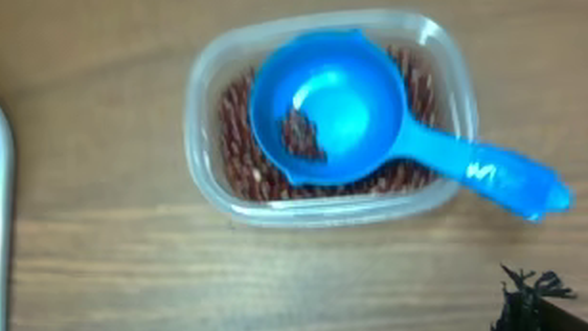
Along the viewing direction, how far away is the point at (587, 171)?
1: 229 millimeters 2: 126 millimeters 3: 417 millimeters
3

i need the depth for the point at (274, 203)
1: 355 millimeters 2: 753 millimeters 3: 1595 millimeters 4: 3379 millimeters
1

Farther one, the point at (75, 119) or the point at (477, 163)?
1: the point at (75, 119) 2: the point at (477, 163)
1

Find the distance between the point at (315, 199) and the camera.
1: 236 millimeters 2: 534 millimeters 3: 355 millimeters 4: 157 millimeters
3

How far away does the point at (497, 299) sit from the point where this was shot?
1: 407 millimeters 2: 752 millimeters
1

